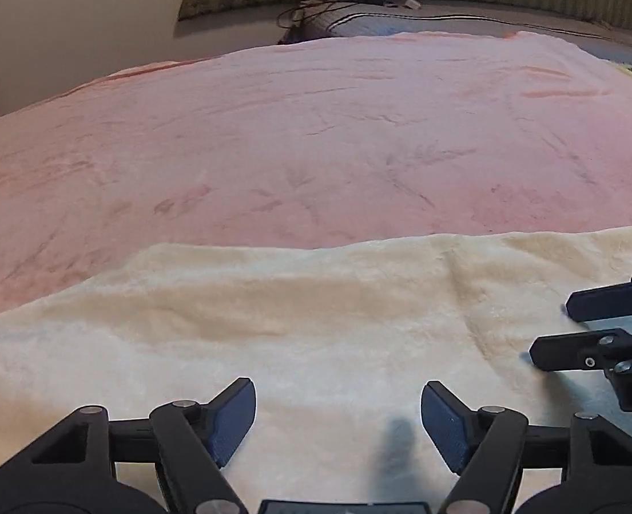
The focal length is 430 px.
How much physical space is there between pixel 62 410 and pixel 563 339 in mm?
241

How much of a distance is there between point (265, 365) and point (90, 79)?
1409mm

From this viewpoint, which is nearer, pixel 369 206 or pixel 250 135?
pixel 369 206

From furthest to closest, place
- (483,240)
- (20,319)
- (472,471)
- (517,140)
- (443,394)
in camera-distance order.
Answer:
(517,140), (483,240), (20,319), (443,394), (472,471)

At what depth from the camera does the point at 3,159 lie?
409 millimetres

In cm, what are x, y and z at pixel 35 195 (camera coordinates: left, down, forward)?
(26.9, -6.3, 34.4)

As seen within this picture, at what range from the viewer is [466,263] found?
9.58 inches

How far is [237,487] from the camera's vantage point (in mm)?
153

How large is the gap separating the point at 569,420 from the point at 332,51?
1.982 ft

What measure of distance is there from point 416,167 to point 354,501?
270 mm

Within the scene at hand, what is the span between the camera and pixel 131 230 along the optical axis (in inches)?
11.72

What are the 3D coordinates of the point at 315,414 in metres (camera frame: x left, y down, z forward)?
(0.001, 0.068, 0.178)

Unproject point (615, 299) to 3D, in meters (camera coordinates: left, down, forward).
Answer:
(-0.162, 0.020, 0.191)

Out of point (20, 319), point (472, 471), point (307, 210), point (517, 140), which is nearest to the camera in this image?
point (472, 471)

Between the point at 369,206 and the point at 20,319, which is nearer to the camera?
the point at 20,319

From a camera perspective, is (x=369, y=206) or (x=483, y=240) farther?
(x=369, y=206)

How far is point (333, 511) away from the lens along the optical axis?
5.9cm

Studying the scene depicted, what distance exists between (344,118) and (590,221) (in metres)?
0.255

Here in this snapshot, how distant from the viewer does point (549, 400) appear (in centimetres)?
17.6

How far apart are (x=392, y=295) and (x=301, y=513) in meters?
0.177

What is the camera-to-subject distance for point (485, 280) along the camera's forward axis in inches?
9.22

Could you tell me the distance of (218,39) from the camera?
49.22 inches

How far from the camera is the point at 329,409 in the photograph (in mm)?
180
